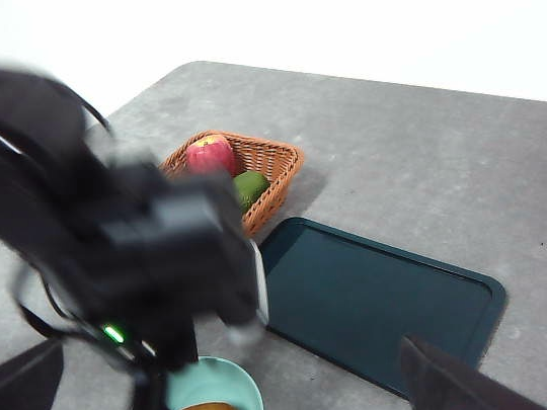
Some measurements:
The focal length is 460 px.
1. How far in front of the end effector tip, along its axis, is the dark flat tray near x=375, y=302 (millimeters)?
325
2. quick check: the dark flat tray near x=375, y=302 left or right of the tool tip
right
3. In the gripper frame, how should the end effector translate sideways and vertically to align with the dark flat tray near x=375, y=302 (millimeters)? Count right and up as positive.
153, -164
